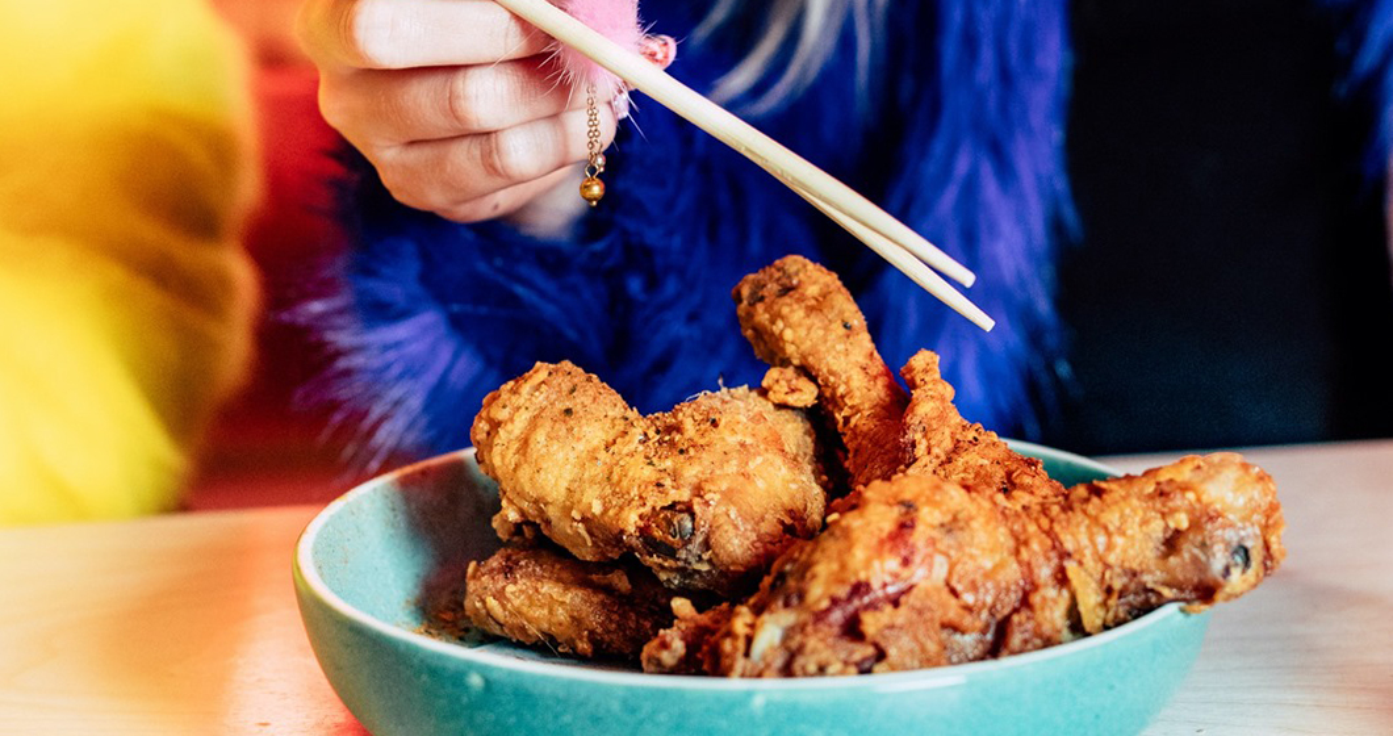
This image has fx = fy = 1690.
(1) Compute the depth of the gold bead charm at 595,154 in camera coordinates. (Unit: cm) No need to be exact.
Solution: 42 centimetres
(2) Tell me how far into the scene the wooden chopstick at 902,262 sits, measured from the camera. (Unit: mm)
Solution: 389 millimetres
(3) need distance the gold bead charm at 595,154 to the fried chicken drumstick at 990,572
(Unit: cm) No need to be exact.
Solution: 16 centimetres
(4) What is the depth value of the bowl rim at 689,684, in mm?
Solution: 298 millimetres
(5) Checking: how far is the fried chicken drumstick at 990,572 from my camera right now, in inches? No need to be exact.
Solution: 13 inches
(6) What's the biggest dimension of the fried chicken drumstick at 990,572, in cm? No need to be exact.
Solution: 12 centimetres
